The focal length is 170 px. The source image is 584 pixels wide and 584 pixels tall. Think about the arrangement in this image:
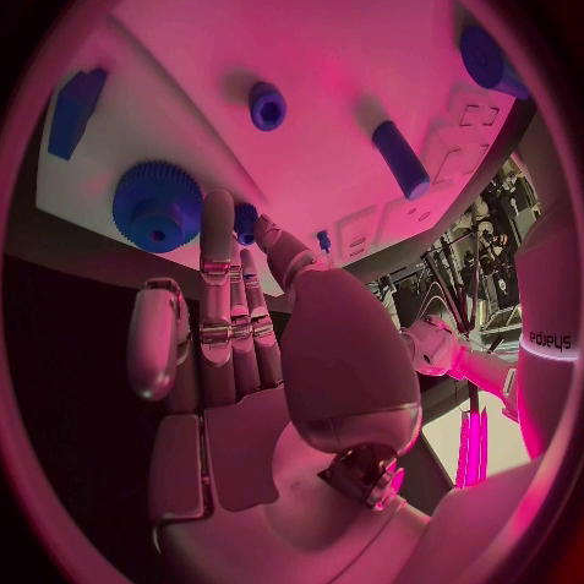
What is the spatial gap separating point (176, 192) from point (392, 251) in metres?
0.42

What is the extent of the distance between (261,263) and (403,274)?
1436 millimetres

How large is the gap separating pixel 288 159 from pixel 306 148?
0.037ft

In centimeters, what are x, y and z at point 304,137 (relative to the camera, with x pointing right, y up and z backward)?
(0.7, 6.3, -7.0)

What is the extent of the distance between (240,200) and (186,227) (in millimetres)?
42

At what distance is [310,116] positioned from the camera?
6.1cm

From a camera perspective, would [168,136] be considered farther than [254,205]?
No

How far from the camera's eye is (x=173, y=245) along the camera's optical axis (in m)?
0.09

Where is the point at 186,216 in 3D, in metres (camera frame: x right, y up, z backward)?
(-0.066, 0.038, -0.087)

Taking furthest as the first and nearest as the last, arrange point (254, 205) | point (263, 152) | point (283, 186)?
point (254, 205) → point (283, 186) → point (263, 152)

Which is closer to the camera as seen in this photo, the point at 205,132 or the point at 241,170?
the point at 205,132

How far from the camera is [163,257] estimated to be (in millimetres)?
132

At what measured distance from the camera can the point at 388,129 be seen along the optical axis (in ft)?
0.22

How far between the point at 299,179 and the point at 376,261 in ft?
1.19

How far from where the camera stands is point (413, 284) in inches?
51.94

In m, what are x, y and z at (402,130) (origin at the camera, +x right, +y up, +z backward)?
(0.074, 0.086, -0.075)

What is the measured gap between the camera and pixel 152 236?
7.7cm

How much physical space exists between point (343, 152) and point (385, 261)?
0.40 metres

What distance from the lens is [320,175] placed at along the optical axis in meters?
0.10

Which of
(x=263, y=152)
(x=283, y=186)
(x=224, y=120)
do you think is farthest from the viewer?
(x=283, y=186)

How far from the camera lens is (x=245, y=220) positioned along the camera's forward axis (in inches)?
4.55

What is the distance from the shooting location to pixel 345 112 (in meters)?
0.06

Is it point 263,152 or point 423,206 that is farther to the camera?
point 423,206
